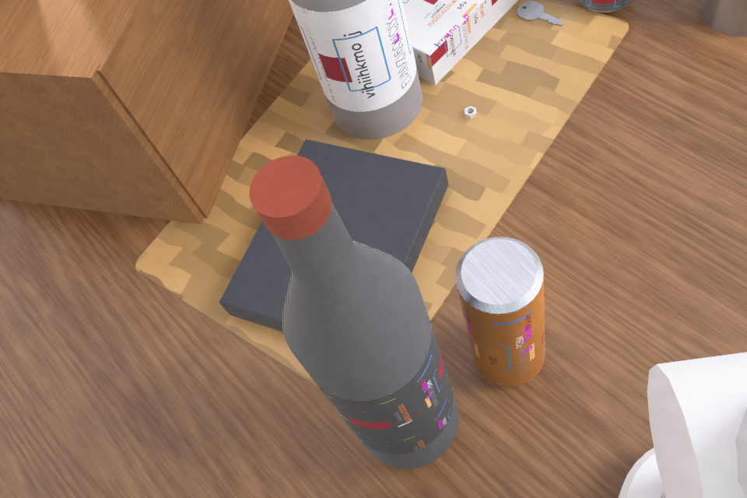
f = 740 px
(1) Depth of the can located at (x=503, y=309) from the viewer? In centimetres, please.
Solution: 43.6 cm
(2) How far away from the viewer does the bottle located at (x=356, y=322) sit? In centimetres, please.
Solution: 35.4 cm
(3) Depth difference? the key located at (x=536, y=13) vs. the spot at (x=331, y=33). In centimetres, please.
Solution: 14.6 cm
